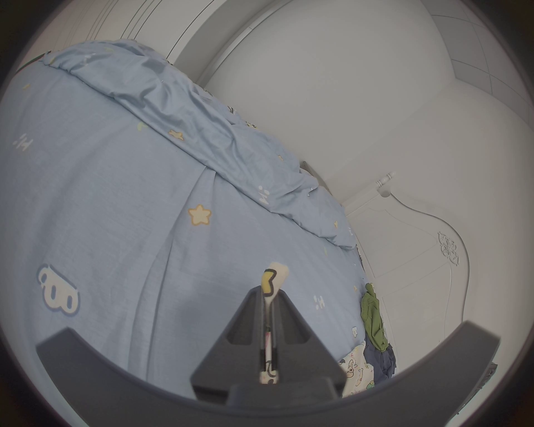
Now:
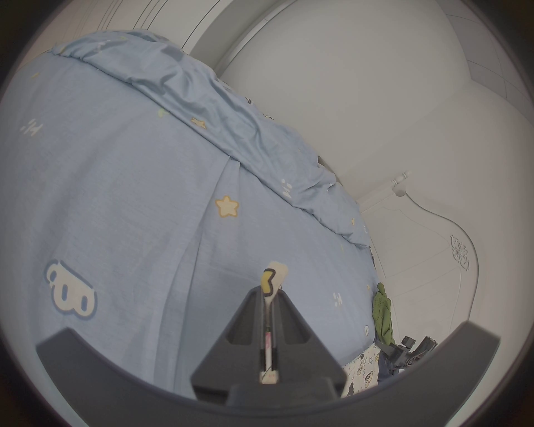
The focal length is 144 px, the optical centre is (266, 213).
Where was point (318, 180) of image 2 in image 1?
[298, 185]
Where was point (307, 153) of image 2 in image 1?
[287, 159]
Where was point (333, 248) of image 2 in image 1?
[315, 251]
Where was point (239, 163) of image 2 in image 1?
[214, 172]
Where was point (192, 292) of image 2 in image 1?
[162, 294]
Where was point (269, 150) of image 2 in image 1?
[245, 158]
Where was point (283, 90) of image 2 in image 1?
[267, 98]
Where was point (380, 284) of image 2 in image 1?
[368, 285]
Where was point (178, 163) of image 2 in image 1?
[154, 175]
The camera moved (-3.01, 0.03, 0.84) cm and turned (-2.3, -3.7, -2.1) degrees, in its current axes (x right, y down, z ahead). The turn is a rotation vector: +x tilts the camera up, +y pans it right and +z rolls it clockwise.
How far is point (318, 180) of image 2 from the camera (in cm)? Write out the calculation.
Same point in image 1: (298, 185)
Lens distortion: small
Corrected for the turn = (298, 185) rotated by (2.3, 3.7, 2.1) degrees = (309, 180)
Parallax in x = 309 - 318 = -9 px, too small to triangulate
Depth ≈ 43.2 cm
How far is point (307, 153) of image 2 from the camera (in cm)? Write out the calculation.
Same point in image 1: (287, 159)
Lens distortion: small
Corrected for the turn = (287, 159) rotated by (2.3, 3.7, 2.1) degrees = (299, 153)
Parallax in x = 299 - 307 = -8 px, too small to triangulate
Depth ≈ 47.7 cm
